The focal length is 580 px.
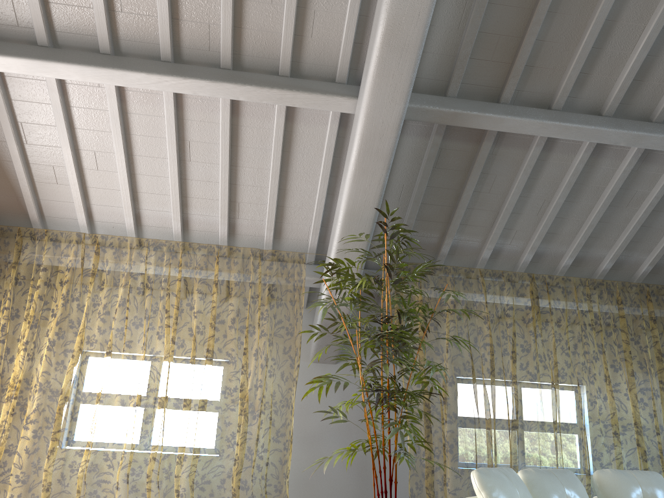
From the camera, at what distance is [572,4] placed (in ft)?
13.1

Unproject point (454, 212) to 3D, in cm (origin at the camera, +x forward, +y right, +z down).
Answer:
(531, 113, -34)

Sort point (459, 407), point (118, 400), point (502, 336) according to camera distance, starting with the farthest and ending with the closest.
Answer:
point (118, 400) > point (502, 336) > point (459, 407)

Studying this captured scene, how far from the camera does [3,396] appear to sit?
41.3 ft

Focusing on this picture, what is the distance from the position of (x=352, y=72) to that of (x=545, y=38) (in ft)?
4.64

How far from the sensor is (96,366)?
508 inches

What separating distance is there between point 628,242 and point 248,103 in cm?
383

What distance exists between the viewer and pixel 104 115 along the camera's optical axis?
15.0ft

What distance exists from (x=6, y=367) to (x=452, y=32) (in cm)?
1290

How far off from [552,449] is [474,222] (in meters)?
6.19

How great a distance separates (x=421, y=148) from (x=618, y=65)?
1585mm

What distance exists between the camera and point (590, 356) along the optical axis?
1020 centimetres

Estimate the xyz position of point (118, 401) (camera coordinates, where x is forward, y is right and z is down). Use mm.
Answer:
(12444, -4610, 3291)

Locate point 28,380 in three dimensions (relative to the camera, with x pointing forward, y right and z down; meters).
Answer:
(12.95, -6.83, 2.97)

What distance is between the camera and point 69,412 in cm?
1204

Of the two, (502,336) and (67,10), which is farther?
(502,336)

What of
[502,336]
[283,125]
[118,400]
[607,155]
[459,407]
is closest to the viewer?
[283,125]

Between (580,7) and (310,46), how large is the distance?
190cm

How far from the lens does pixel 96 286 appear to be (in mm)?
13469

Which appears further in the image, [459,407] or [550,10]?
[459,407]

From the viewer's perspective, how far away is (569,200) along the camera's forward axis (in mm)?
5266

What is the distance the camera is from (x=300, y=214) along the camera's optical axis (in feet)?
17.5

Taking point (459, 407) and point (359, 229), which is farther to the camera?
point (459, 407)
